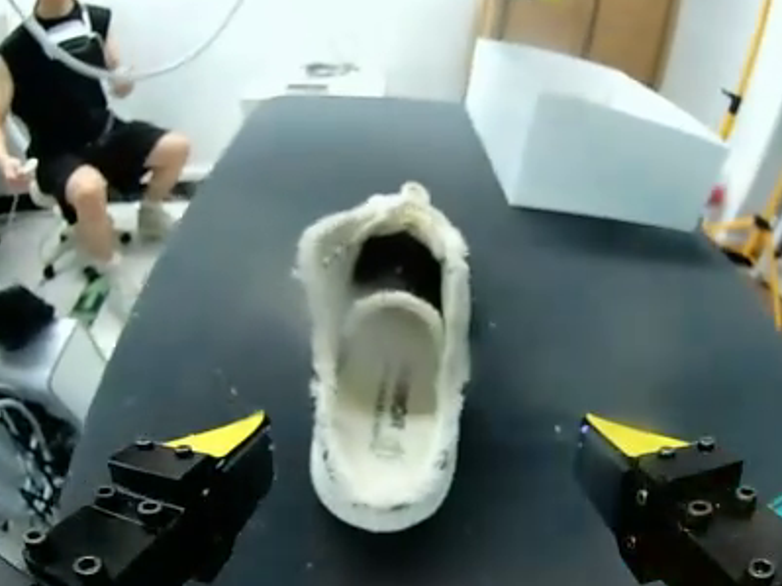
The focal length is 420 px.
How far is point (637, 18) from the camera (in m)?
1.237
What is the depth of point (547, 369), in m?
0.292
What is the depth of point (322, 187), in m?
0.447
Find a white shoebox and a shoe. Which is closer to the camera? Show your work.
White shoebox: pixel (606, 146), depth ≈ 42.4 cm
Shoe: pixel (385, 375), depth ≈ 23.6 cm
Depths: 23.6 < 42.4
Answer: shoe
